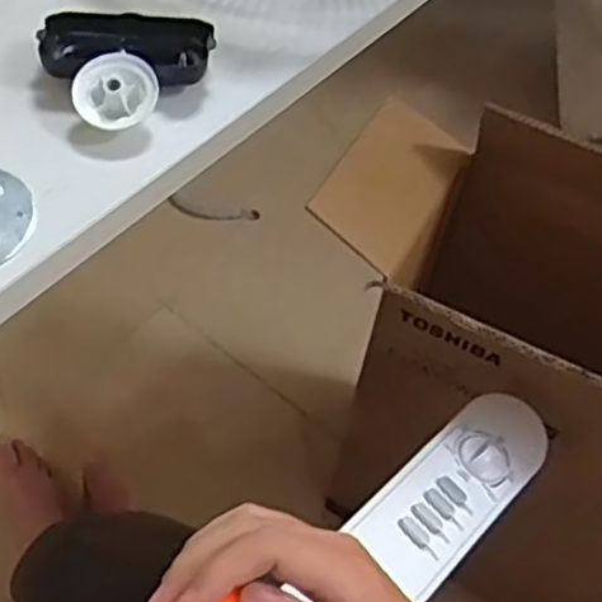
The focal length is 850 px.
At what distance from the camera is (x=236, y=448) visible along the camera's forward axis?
4.174 ft

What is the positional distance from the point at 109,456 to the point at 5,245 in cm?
83.6

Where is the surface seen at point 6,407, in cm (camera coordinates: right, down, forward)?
(-43.5, 15.7, 123.0)

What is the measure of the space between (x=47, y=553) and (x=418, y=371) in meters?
0.44

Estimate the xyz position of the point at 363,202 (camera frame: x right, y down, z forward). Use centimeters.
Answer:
(6.3, -10.1, 87.5)

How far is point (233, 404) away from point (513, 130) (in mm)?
627

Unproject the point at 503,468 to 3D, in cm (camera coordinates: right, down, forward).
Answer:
(15.9, 13.2, 71.6)

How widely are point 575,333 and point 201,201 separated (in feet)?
2.26

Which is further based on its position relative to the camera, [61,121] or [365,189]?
[365,189]

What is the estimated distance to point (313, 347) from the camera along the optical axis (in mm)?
1428

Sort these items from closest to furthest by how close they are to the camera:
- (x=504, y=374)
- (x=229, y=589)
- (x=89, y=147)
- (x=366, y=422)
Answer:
1. (x=229, y=589)
2. (x=89, y=147)
3. (x=504, y=374)
4. (x=366, y=422)

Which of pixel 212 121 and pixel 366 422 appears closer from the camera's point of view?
pixel 212 121

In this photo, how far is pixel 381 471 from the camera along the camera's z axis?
3.410ft

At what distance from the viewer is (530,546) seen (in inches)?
41.80

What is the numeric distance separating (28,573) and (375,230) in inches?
20.74

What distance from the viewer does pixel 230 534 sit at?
1.197 feet

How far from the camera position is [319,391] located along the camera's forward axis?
1266mm

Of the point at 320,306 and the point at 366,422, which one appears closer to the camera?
the point at 366,422

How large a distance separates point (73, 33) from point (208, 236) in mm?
901

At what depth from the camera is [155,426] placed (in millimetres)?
1269

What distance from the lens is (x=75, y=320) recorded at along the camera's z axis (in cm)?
133.9

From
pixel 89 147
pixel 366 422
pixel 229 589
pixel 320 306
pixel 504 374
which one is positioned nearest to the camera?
pixel 229 589

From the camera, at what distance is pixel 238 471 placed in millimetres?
1264
